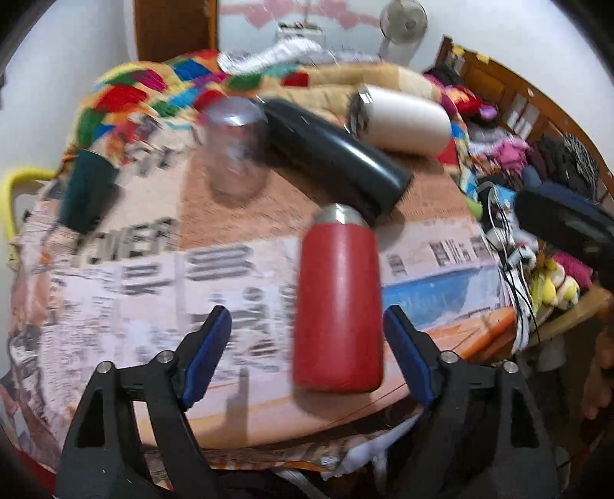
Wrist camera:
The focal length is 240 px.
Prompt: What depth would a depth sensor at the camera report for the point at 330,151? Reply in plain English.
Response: The depth of the point at 330,151 is 20.8 cm.

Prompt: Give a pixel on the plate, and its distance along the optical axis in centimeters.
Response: I can't spot any plate.

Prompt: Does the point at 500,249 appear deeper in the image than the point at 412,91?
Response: nope

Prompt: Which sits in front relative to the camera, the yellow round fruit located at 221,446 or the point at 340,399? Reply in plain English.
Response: I can't answer that: there isn't a yellow round fruit in the photo.

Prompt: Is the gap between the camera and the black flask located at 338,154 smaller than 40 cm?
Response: yep

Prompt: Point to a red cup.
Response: 340,303

